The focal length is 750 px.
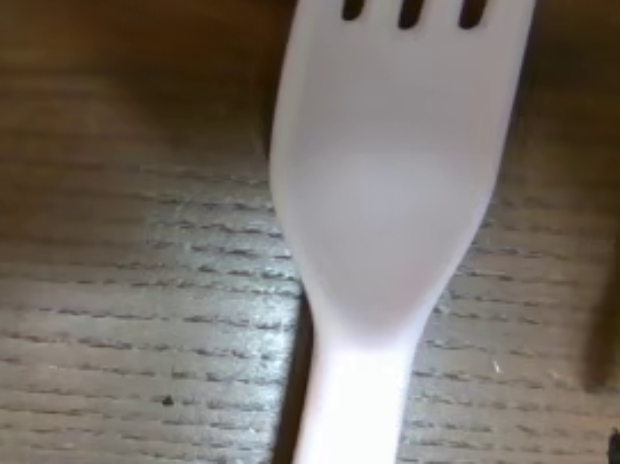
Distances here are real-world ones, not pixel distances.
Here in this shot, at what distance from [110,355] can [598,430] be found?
71 millimetres

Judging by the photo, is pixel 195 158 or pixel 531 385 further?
pixel 531 385

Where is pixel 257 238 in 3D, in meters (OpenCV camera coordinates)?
(-0.007, 0.001, 0.093)

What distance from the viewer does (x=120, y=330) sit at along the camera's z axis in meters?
0.10

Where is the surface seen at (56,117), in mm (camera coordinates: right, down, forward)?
(-29, -13, 83)

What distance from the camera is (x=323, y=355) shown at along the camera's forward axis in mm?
98

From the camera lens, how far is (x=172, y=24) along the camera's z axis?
7.9 cm

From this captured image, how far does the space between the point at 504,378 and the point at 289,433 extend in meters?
0.03

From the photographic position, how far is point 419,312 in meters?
0.10

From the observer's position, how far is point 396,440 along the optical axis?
0.11m

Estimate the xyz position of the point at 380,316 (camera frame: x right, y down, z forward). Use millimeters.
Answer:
(9, 10, 94)

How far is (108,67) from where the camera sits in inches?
3.17

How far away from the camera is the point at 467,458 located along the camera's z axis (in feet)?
0.37

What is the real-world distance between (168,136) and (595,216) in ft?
0.18

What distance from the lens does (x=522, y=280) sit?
99 mm

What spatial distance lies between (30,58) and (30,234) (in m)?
0.02

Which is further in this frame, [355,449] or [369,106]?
[355,449]

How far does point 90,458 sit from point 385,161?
2.46 inches

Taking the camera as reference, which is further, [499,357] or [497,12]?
[499,357]

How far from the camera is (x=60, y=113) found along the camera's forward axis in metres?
0.08
